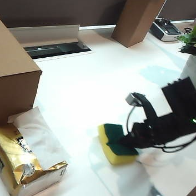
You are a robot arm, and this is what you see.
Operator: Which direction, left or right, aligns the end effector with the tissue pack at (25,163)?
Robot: The answer is left.
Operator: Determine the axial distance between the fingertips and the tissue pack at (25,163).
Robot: Something like 25.8 cm.
